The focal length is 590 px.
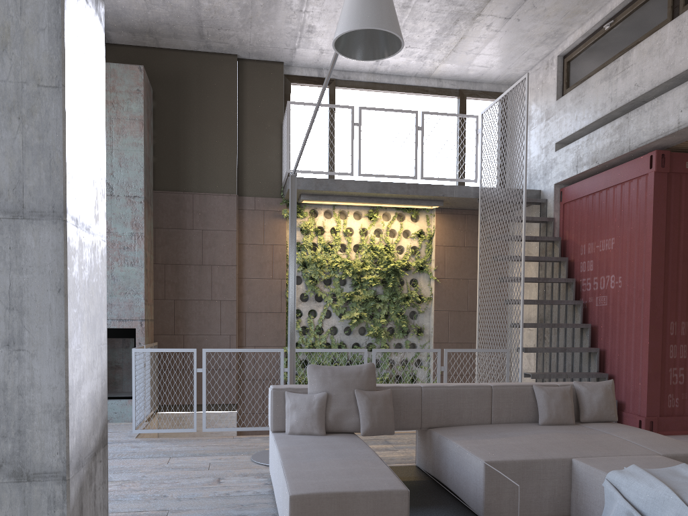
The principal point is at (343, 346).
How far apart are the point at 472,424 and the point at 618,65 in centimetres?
476

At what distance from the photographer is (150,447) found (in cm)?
614

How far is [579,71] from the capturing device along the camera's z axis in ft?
25.4

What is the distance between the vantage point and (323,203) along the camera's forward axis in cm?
886

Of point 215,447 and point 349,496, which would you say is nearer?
point 349,496

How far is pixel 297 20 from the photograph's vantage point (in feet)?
24.5

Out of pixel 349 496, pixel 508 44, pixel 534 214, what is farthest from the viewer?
pixel 534 214

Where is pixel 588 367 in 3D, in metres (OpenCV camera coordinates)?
(3.04, 0.26, 7.34)

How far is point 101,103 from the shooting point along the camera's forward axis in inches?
80.5

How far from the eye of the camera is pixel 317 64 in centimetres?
874

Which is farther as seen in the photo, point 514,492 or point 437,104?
point 437,104

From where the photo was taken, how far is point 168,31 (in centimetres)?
778

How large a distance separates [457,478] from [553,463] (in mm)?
685

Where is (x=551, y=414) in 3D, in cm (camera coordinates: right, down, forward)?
(174, 57, 492)

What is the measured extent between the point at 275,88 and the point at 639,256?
553 centimetres

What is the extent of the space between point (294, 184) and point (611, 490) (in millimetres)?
3778

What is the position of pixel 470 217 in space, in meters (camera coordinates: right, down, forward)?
(1.98, -2.02, 9.20)

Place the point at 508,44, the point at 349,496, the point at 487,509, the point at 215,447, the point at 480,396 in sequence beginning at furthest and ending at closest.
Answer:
1. the point at 508,44
2. the point at 215,447
3. the point at 480,396
4. the point at 487,509
5. the point at 349,496

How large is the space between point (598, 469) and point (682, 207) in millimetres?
4208

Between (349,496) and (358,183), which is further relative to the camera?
(358,183)

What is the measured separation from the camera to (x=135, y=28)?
7705 millimetres

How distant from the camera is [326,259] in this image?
8.99 m

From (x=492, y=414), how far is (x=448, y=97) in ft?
20.4
